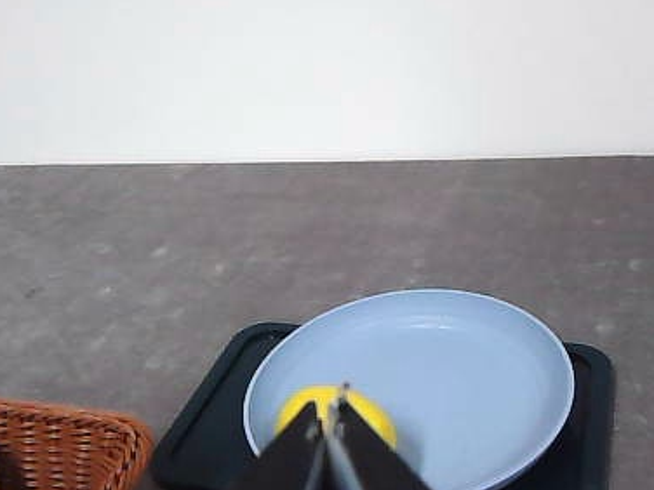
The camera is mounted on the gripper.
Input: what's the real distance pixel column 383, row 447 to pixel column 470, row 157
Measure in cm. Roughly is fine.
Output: about 73 centimeters
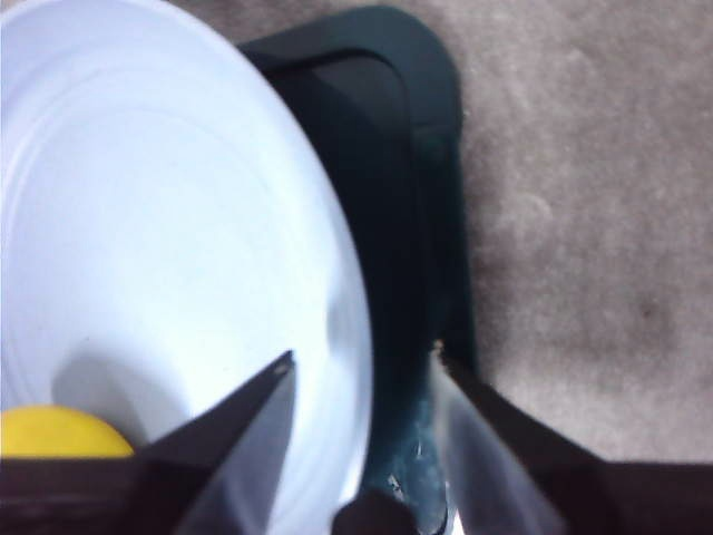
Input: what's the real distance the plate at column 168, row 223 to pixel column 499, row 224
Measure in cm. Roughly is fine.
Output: about 11 centimeters
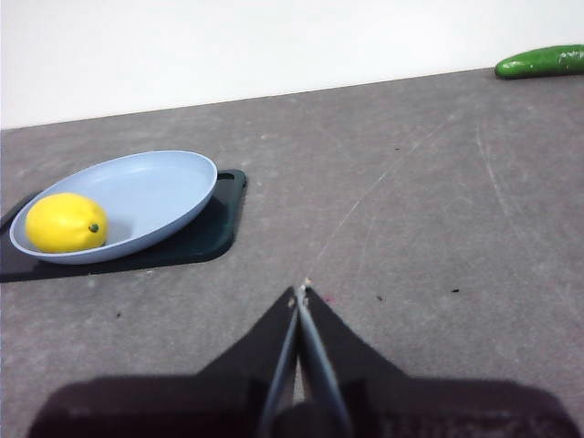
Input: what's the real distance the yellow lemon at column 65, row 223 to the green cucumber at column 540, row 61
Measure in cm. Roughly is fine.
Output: about 66 centimeters
